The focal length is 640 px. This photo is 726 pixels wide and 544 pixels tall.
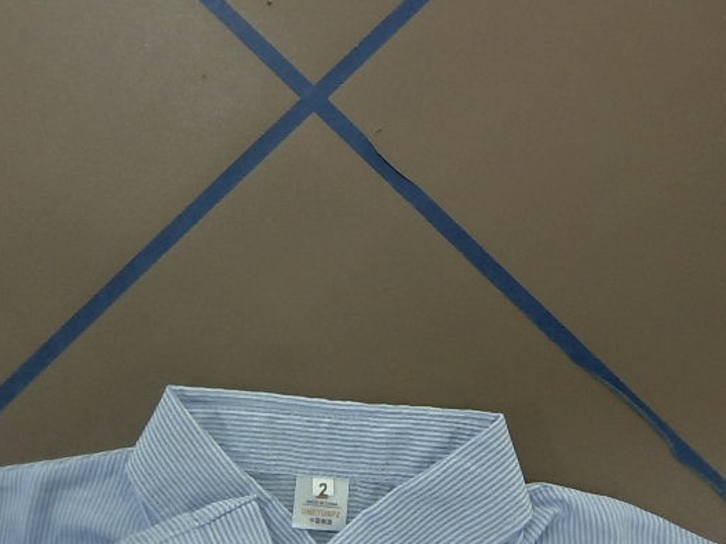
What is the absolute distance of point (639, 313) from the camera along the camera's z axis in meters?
0.325

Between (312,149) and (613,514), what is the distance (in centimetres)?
23.0

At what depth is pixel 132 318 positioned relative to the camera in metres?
0.322

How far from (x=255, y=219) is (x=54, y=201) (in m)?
0.107

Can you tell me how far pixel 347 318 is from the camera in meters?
0.324

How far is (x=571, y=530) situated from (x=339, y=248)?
0.569 ft

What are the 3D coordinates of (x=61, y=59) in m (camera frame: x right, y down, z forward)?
(-0.166, -0.117, 0.342)

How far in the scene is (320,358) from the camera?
32.1 cm

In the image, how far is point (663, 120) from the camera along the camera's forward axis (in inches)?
13.33

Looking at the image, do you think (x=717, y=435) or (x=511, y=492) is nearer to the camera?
(x=511, y=492)

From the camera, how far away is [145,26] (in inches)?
13.60

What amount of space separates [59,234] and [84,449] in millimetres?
111

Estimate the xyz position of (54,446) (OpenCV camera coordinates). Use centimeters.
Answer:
(-15.2, 8.6, 31.0)

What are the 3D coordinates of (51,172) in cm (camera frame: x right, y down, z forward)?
(-16.6, -5.3, 33.2)

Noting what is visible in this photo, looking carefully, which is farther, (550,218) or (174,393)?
(550,218)

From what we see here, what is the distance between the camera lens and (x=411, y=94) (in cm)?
34.1

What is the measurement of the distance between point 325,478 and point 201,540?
0.205 feet

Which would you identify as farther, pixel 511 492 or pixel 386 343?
pixel 386 343

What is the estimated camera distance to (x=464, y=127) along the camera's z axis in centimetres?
33.8

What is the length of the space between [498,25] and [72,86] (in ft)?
0.768

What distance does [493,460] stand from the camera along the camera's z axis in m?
0.291
